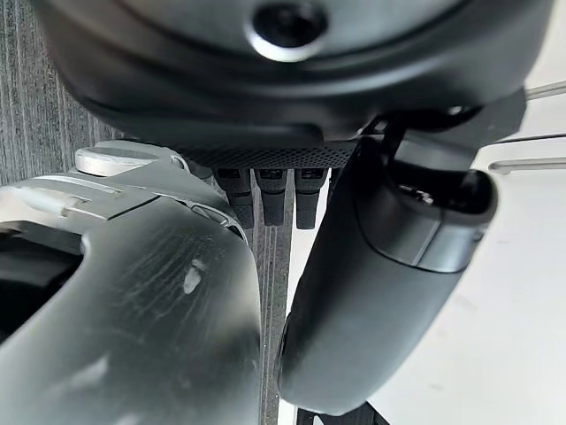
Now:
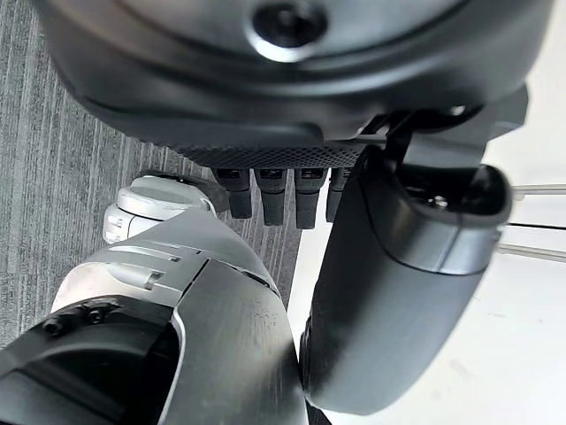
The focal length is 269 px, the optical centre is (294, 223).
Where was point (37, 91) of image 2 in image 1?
out of view
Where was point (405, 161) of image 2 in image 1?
on the gripper
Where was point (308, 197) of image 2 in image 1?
on the gripper
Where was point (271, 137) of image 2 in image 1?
on the gripper
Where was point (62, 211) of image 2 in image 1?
hidden
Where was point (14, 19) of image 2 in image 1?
out of view
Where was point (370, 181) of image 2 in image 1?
on the gripper
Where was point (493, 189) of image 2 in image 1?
on the gripper
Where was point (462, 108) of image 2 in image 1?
on the gripper
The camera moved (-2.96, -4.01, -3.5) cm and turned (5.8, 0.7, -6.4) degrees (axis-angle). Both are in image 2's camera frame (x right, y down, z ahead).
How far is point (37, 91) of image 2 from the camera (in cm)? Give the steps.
In image 1: out of view, so can't triangulate
Depth: about 49.5 cm
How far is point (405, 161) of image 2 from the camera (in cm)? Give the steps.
In image 1: it moves with the camera, so can't triangulate
Depth: about 5.6 cm
